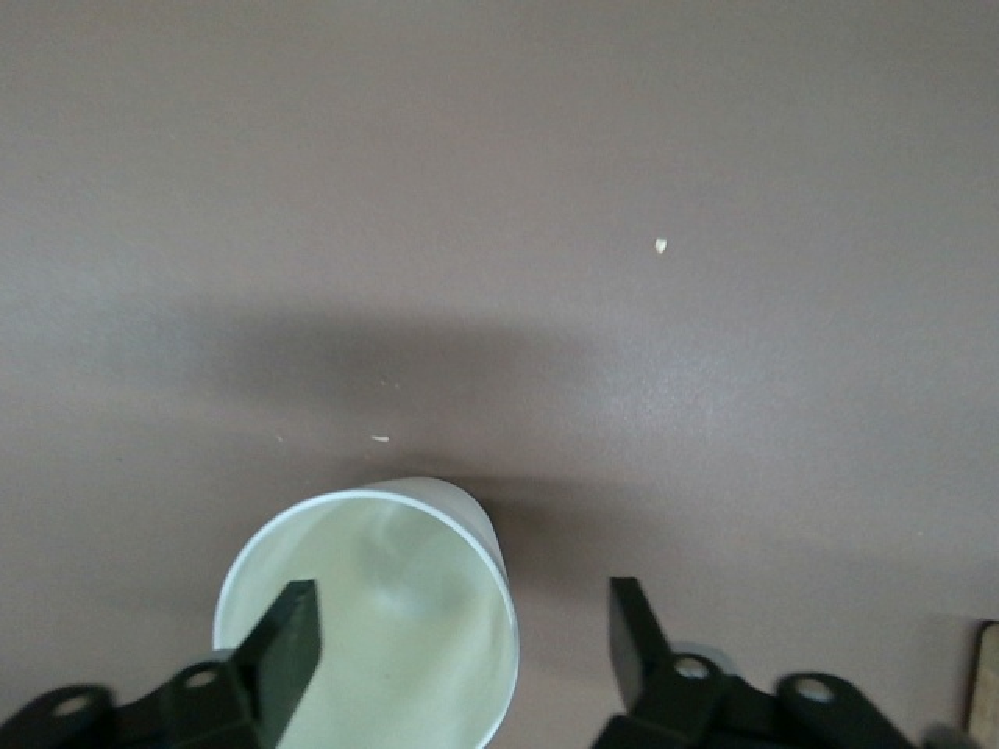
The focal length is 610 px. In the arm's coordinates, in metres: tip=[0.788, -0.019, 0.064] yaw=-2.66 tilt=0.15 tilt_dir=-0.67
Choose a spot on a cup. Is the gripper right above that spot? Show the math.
Cup: at (400, 554)
Going straight down, the gripper lands at: (482, 540)
Offset right in the image ≈ -0.032 m
Offset up in the image ≈ -0.005 m
Image right, in the arm's axes = (cos(yaw), sin(yaw)) = (cos(-2.66), sin(-2.66)) = (-0.886, -0.463)
Image up, in the arm's axes = (-sin(yaw), cos(yaw)) = (0.463, -0.886)
Move = offset right * image right + offset up * image up = -0.032 * (-0.886, -0.463) + (-0.005) * (0.463, -0.886) = (0.026, 0.019) m
Target = tip + move = (0.788, -0.019) + (0.026, 0.019) = (0.814, 0.000) m
Distance to move = sqrt(0.026^2 + 0.019^2) = 0.032 m
Lined up (within 0.02 m)? 0.032 >= 0.02, so no
